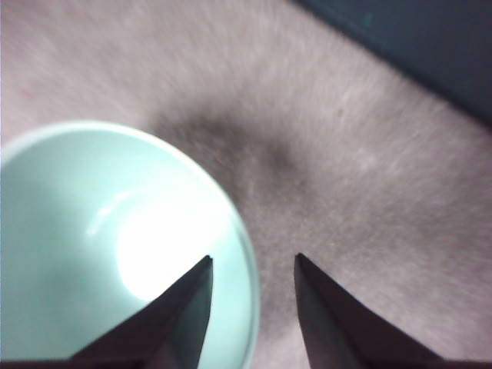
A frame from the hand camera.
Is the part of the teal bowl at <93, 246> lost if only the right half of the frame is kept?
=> yes
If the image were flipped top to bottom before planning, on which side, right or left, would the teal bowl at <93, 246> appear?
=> left
